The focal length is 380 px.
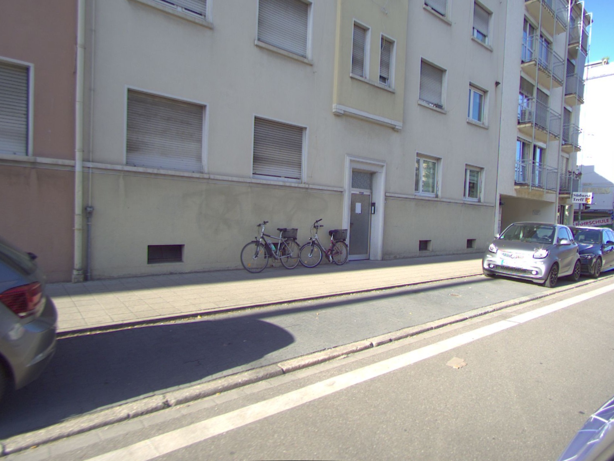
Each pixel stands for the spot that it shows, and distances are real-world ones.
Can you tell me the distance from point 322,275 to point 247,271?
1669mm

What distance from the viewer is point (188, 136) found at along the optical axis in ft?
26.5

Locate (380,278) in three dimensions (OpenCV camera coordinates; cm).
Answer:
(166, 104, 868)

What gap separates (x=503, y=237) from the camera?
1040 centimetres

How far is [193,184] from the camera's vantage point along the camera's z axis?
8055 millimetres

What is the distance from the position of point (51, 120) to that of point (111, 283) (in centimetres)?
286

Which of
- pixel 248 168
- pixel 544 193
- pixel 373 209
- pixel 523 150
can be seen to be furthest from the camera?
pixel 544 193

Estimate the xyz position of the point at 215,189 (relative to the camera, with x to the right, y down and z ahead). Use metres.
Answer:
(-2.02, -0.88, 8.38)

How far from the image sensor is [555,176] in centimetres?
2175

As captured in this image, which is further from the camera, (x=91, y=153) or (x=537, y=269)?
(x=537, y=269)

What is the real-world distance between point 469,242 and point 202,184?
455 inches

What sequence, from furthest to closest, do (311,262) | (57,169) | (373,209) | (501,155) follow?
(501,155) > (373,209) > (311,262) > (57,169)

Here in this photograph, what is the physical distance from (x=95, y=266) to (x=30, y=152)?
2.13 m

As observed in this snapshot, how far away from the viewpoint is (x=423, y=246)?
13855 millimetres

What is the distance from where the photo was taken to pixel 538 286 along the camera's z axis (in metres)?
9.22

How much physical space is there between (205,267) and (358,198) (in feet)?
20.0

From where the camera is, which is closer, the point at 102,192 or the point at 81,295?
the point at 81,295

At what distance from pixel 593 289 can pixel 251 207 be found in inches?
329

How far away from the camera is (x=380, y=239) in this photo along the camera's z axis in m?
12.0

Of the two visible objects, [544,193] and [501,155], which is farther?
[544,193]

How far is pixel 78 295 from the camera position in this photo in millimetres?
5742

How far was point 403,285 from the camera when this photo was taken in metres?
8.32

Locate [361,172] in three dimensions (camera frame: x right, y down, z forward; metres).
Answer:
(1.65, -1.71, 11.60)
